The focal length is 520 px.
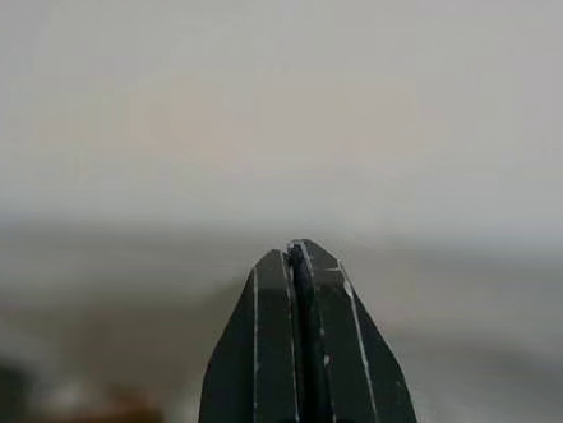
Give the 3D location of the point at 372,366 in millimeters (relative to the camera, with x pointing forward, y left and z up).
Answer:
(71, -12, -21)

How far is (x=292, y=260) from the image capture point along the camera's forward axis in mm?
100

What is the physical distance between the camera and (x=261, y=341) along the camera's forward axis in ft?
0.246

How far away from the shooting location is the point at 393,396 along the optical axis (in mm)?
68

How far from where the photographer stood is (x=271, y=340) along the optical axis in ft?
0.247

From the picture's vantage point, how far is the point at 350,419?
0.211ft

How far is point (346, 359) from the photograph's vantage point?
7.1 centimetres

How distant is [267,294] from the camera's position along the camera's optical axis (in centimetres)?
8.4

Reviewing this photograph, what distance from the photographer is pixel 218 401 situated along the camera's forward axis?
69 millimetres

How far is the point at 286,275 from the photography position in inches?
3.59

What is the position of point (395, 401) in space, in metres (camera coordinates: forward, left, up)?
(0.068, -0.014, -0.024)

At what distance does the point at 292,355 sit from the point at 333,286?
1.3cm

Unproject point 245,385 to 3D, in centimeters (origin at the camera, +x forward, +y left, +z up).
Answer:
(7.1, 0.5, -2.3)
